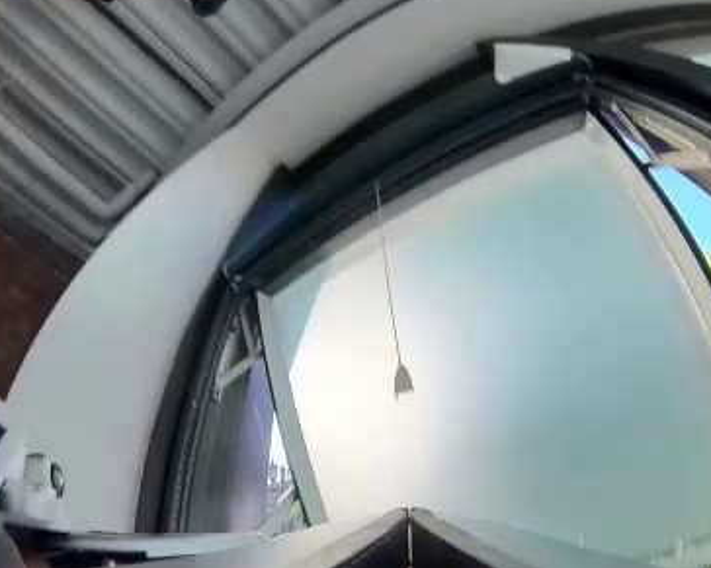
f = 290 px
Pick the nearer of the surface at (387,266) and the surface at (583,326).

The surface at (583,326)

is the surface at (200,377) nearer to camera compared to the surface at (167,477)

No

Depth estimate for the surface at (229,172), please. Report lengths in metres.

0.990 metres

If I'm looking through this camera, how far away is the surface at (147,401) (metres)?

0.456 metres

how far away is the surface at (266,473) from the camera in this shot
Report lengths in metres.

0.511 metres

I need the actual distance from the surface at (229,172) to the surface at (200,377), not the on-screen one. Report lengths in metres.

0.734 metres

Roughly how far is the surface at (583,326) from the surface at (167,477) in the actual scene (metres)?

0.673 metres

